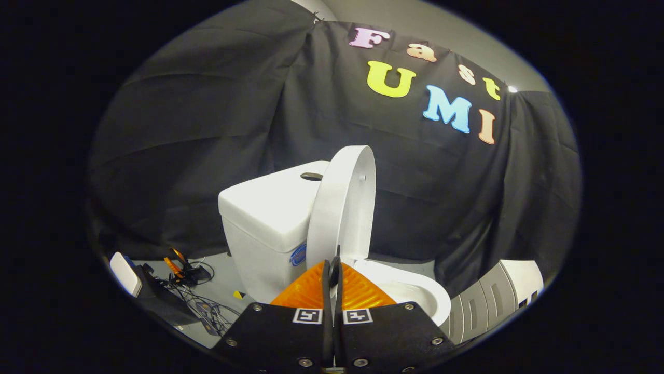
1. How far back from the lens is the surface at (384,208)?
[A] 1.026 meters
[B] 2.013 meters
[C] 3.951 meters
[A]
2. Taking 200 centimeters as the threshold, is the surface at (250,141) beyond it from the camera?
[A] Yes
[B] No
[B]
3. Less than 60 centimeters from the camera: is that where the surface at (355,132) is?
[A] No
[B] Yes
[A]
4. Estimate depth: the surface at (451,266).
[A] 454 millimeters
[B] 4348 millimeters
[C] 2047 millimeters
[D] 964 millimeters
[D]
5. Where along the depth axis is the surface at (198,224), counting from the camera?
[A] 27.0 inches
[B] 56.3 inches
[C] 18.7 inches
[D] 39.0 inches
[A]
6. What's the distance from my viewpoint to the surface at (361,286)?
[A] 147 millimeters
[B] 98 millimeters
[B]
